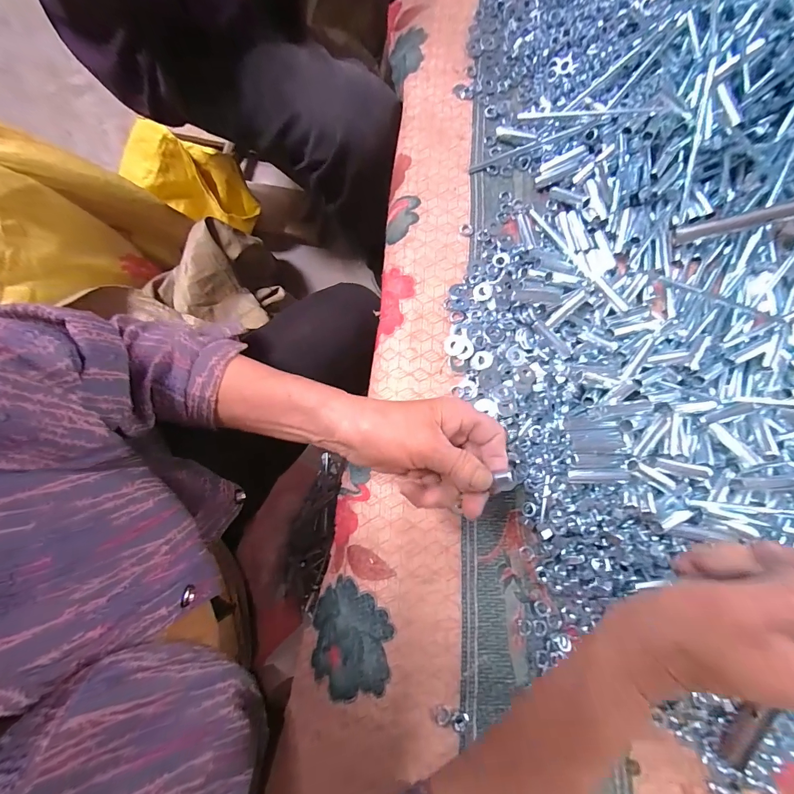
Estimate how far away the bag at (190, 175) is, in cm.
77.2
